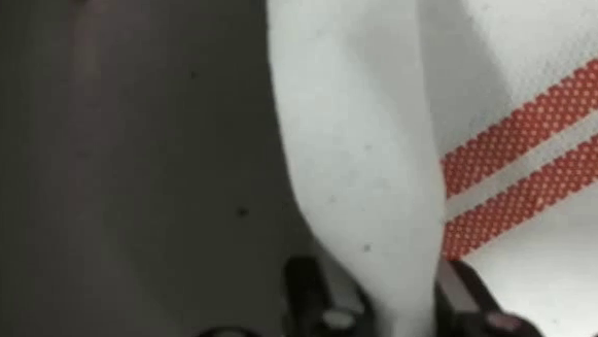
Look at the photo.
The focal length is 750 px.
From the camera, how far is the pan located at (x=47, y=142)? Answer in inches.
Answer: 7.2
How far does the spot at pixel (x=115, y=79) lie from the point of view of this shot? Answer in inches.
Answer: 7.3
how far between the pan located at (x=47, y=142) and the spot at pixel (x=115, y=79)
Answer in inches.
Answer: 0.9
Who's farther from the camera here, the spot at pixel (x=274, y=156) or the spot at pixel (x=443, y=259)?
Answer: spot at pixel (x=274, y=156)
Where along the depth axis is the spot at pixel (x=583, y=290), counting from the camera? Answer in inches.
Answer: 8.5
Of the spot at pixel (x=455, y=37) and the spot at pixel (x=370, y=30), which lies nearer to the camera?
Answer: spot at pixel (x=370, y=30)
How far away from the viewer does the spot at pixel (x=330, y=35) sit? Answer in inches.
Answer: 5.8
